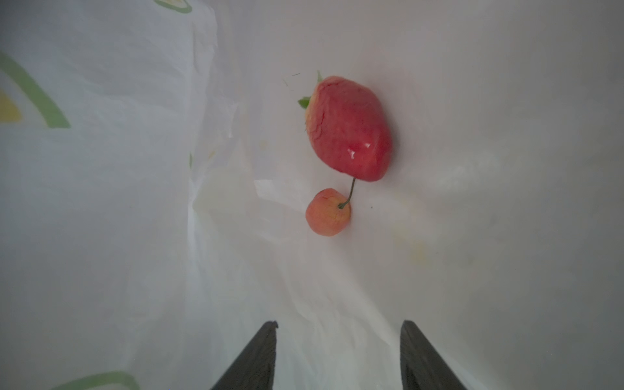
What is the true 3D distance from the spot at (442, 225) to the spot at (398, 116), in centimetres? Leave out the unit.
5.9
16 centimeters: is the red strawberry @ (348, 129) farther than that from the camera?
No.
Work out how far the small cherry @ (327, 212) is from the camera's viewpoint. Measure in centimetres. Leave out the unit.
17.9
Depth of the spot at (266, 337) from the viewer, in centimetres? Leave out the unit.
8.2
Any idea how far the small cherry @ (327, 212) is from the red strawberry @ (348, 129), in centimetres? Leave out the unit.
7.4
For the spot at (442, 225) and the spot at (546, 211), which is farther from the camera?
spot at (442, 225)
